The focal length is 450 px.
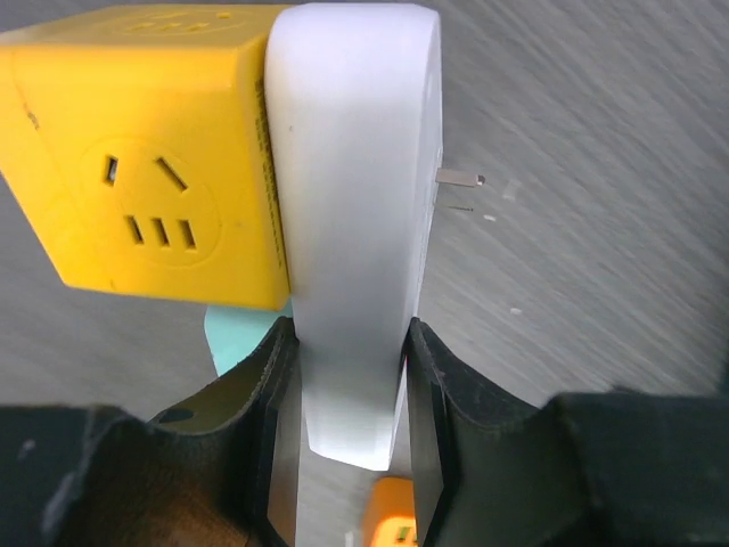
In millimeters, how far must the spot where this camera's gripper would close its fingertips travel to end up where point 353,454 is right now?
47

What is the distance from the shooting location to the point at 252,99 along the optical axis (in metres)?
0.081

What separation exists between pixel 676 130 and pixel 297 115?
0.750 ft

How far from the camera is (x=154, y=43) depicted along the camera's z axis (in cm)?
7.8

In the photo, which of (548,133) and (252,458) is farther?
(548,133)

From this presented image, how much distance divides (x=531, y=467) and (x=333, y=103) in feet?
0.217

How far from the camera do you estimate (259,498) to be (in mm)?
75

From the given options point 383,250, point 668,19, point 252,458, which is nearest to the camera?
point 252,458

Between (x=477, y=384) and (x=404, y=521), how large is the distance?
19.5 centimetres

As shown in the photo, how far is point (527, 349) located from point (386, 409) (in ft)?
0.474

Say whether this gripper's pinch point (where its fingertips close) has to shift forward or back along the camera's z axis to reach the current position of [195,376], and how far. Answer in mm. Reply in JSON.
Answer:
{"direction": "forward", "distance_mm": 96}

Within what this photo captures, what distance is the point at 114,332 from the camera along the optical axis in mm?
234

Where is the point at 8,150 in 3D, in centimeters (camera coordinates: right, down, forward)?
(-7.1, -2.5, 8.8)

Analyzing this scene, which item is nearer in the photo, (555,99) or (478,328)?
(555,99)

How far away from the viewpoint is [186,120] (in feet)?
0.260

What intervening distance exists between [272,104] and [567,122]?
0.187 metres

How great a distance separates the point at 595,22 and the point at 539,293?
0.445ft

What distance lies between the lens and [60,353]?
236 millimetres

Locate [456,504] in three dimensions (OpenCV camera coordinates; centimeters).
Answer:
(1.4, 3.6, 7.0)

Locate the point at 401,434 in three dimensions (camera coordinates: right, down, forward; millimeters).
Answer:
(21, 95, 267)

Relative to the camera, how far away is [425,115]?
86mm

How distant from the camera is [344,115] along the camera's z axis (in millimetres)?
82

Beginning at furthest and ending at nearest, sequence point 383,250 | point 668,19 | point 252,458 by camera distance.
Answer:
point 668,19 > point 383,250 > point 252,458

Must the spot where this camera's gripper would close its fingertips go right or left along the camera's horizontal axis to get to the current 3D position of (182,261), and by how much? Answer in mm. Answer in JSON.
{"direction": "left", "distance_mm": 38}

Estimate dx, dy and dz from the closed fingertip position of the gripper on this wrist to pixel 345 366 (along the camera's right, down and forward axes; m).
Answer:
(-0.002, 0.008, -0.021)

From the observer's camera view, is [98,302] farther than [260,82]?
Yes

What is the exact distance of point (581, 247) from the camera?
0.241 metres
